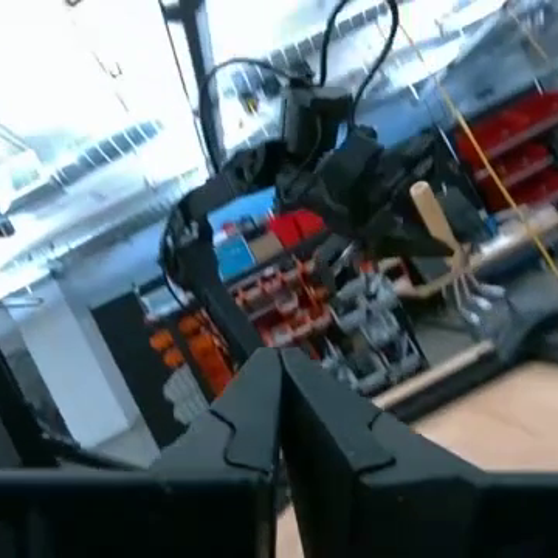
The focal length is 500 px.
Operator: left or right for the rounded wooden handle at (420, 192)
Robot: right
